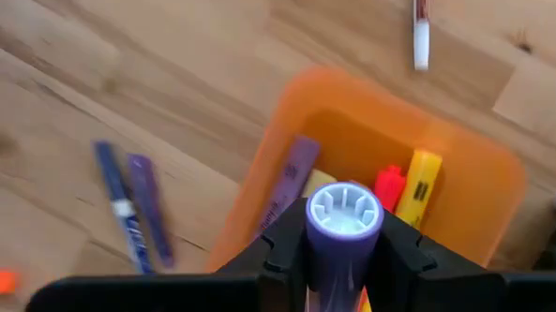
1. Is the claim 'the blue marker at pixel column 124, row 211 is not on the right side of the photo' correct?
Yes
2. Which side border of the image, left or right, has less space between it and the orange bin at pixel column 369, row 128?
Right
